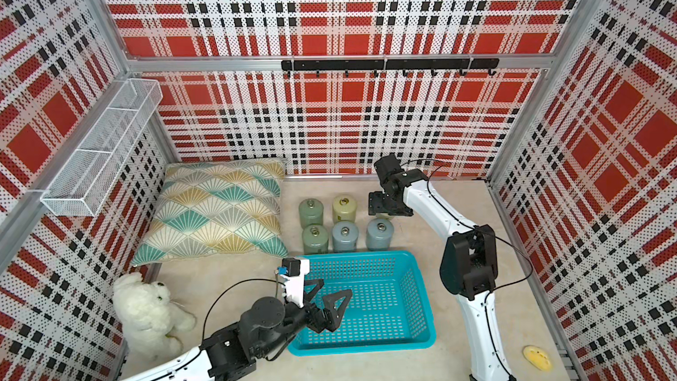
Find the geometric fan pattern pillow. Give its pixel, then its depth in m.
(226, 207), 0.936 m
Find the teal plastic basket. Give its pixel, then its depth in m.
(387, 309), 0.912 m
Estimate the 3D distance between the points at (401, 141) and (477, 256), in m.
0.637
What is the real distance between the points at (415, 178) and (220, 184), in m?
0.572
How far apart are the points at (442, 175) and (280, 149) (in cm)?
63.2
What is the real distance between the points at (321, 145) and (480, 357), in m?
0.824
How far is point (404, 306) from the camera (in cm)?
90.9
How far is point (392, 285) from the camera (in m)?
0.964
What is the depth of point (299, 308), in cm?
62.9
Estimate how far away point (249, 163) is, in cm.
109.8
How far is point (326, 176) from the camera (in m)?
1.295
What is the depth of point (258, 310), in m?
0.543
